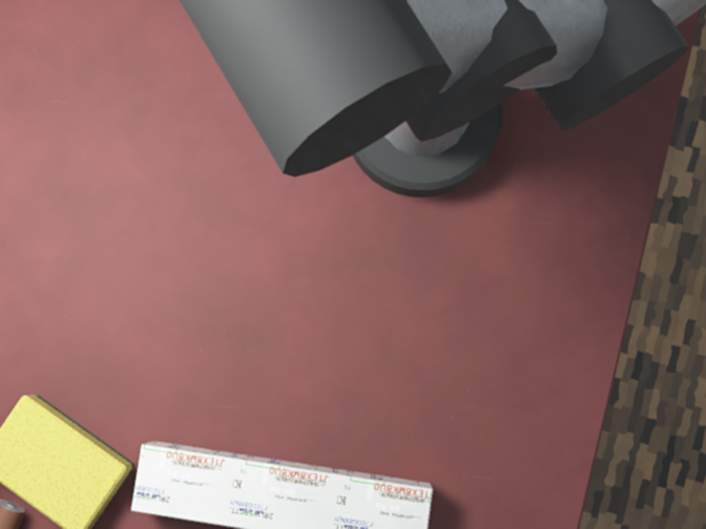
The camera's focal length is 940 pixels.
the box at (272, 492) camera distance - 0.614 m
pixel (29, 216) camera distance - 0.675 m
more distant of pixel (703, 268) / pixel (443, 249) - pixel (703, 268)
d(pixel (619, 30), the sponge at (56, 464)) - 0.448 m
pixel (365, 451) z-depth - 0.651 m
distance camera to the sponge at (56, 464) - 0.628 m
